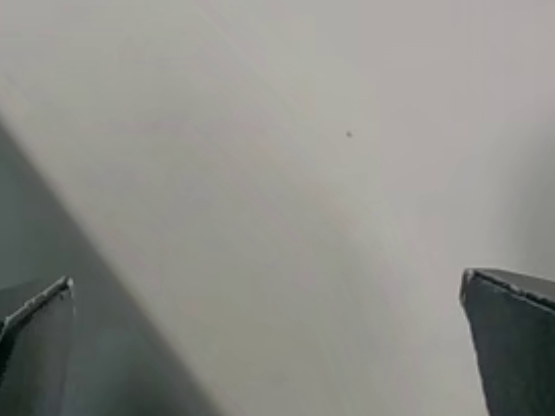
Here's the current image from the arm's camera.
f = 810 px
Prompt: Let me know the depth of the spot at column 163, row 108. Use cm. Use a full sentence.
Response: From the viewpoint of this photo, the spot at column 163, row 108 is 21.9 cm away.

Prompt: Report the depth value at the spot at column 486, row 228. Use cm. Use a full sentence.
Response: From where the picture was taken, the spot at column 486, row 228 is about 21.8 cm away.

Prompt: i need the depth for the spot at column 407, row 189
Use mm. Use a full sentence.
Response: The spot at column 407, row 189 has a depth from the camera of 222 mm.

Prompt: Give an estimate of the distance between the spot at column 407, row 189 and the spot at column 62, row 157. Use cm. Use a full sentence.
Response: Taking depth into account, the spot at column 407, row 189 and the spot at column 62, row 157 are 9.2 cm apart.

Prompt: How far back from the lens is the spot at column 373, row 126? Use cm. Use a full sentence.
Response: Seen from the camera, the spot at column 373, row 126 lies at a depth of 23.8 cm.

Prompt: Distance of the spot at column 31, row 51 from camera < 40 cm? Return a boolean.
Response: True

